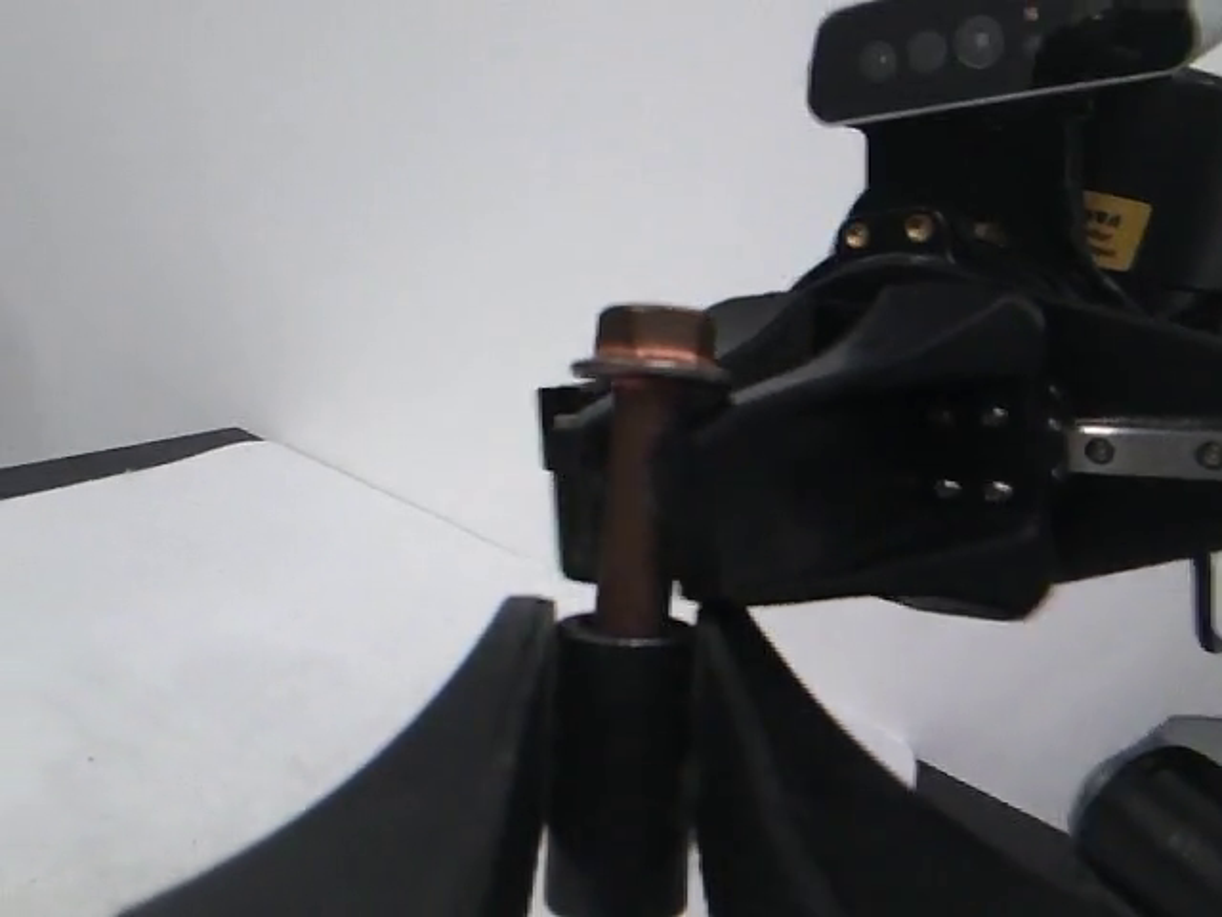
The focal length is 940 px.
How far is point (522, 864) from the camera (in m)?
0.093
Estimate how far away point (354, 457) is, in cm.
81.6
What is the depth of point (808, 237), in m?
0.642
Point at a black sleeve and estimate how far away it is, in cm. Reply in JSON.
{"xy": [615, 765], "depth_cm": 10.5}
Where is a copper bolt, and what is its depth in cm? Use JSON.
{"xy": [631, 495], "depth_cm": 11.2}
